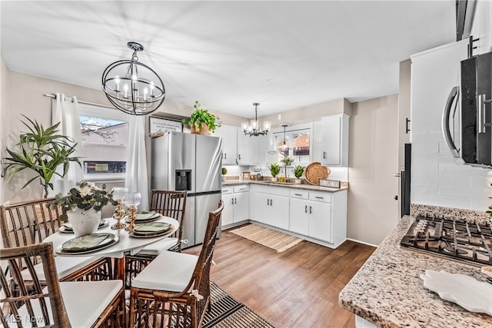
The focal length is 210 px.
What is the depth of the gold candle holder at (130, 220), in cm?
176.2
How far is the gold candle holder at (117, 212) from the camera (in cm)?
175.2
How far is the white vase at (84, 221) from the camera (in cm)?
150.4
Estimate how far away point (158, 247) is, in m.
1.862
